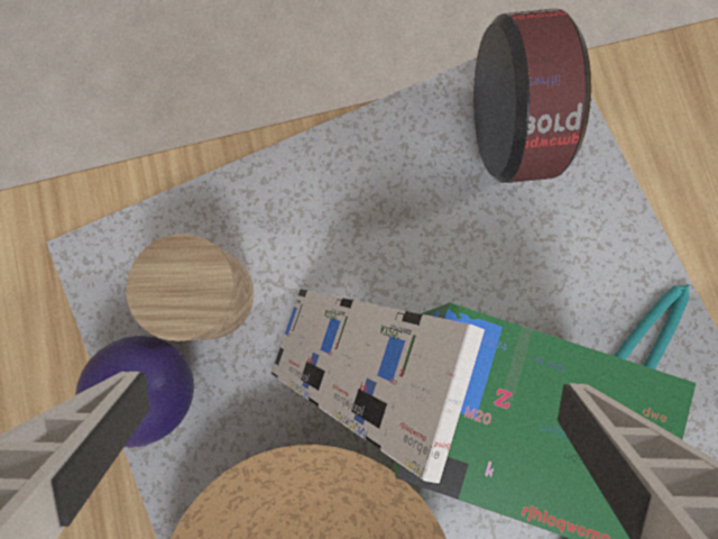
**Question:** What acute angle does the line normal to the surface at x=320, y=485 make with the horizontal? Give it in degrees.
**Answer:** 45 deg

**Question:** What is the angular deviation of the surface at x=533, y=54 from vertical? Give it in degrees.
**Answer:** 88 deg

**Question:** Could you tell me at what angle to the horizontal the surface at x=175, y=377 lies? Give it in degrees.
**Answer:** 65 deg

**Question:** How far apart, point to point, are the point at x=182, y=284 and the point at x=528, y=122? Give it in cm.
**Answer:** 18 cm

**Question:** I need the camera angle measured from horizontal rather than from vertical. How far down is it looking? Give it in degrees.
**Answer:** 83 deg

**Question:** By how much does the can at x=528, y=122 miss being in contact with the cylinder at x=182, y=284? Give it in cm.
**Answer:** 15 cm

